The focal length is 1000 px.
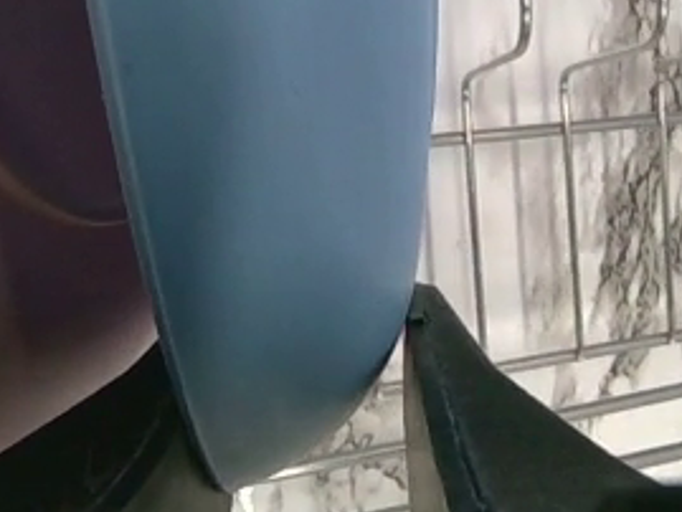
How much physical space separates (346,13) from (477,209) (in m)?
0.199

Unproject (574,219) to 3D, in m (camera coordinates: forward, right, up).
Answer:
(0.296, 0.070, 0.011)

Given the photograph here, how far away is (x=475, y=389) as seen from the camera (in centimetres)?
10.2

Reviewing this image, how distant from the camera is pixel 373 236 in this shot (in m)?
0.108

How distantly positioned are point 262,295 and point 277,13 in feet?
0.095

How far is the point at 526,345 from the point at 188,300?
21.4 cm

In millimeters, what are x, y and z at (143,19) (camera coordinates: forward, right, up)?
(80, -16, 19)

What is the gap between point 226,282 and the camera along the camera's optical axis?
0.097 meters

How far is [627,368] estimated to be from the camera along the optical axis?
0.310 m

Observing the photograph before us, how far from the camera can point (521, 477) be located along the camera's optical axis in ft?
0.262

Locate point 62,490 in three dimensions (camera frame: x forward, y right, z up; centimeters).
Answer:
(7.9, -2.2, -1.8)

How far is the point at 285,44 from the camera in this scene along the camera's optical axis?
0.087 m

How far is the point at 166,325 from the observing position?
3.77 inches

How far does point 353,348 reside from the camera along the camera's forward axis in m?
0.115

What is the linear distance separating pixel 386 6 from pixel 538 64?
0.200 metres

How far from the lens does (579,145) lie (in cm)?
29.4

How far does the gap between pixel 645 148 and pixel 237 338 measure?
22.9 cm
